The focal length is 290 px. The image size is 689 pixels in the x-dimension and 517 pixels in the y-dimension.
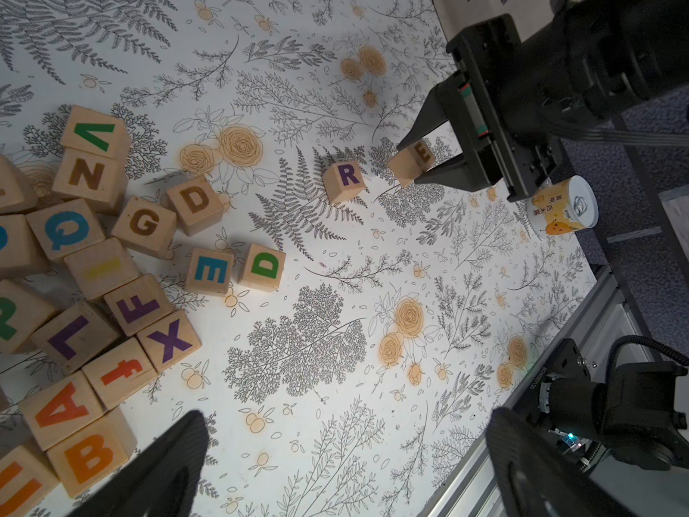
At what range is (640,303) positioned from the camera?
53.9 centimetres

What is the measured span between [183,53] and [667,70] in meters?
0.33

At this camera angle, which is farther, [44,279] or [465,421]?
[465,421]

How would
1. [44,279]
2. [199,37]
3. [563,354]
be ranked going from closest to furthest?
[44,279] → [199,37] → [563,354]

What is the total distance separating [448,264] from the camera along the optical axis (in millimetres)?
365

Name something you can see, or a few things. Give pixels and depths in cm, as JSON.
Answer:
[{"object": "floral mat", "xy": [328, 335], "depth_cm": 27.8}]

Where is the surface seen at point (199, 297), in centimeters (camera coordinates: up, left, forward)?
(-2.9, 11.7, 23.4)

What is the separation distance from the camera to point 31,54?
0.704 ft

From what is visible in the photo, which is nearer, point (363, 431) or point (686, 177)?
point (363, 431)

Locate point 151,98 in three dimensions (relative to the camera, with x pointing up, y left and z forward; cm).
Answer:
(12.8, 16.5, 24.6)

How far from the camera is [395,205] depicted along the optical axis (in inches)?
13.57

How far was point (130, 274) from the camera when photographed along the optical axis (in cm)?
19.2

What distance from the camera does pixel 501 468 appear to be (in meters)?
0.08

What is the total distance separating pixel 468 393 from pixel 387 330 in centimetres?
12.9

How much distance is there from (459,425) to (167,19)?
483 mm

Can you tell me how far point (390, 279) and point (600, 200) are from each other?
0.47m

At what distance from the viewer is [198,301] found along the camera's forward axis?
0.23 m

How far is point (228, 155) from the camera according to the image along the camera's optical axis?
0.873 ft
